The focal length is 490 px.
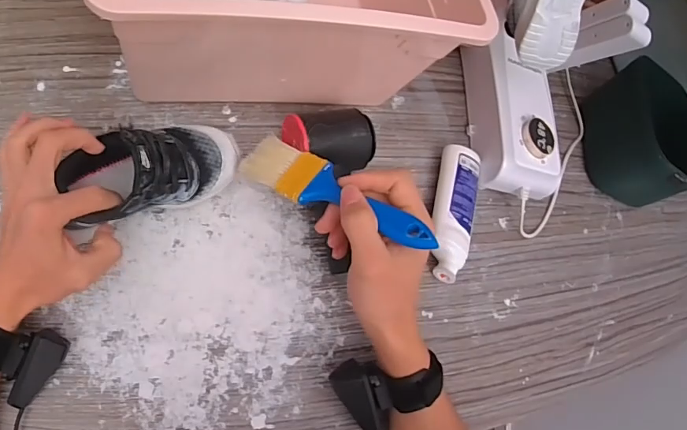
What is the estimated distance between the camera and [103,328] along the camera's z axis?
0.368 metres

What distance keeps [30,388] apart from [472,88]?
558 millimetres

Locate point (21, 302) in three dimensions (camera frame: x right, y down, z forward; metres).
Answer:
(-0.230, 0.068, 0.293)

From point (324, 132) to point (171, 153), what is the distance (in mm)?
134

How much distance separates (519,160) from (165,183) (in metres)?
0.357

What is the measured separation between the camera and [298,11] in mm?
304

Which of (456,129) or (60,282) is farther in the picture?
(456,129)

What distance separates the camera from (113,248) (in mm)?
327

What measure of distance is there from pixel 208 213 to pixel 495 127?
0.316 meters

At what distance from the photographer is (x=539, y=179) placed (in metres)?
0.508

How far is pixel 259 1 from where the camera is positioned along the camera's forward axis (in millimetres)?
295

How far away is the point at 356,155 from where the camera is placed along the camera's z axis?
0.442 metres

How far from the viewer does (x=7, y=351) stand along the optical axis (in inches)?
11.65

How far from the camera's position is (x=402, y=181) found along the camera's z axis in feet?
1.166

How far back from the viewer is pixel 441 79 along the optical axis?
564 millimetres

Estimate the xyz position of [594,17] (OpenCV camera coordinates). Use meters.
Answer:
(0.307, -0.211, 0.474)

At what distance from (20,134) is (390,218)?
275 millimetres

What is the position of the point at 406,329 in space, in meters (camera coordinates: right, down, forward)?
(0.052, 0.087, 0.366)

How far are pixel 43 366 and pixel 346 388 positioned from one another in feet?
0.814
